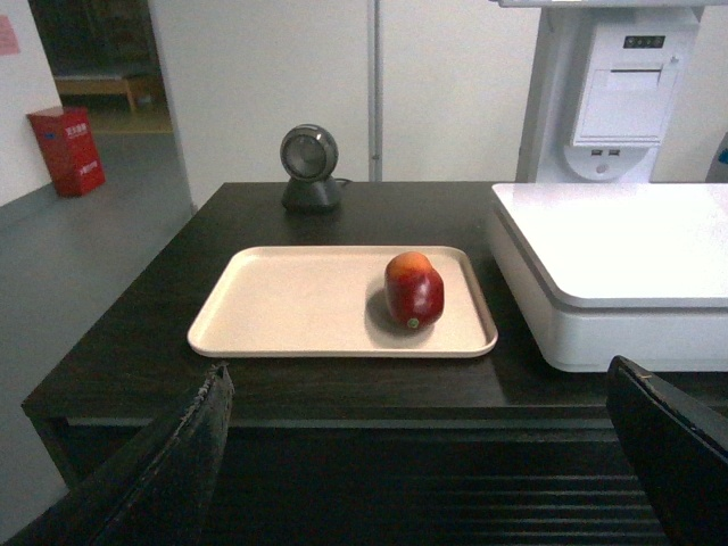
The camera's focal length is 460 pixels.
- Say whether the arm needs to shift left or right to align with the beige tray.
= left
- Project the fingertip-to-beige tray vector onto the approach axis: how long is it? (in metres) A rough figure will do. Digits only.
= 0.36
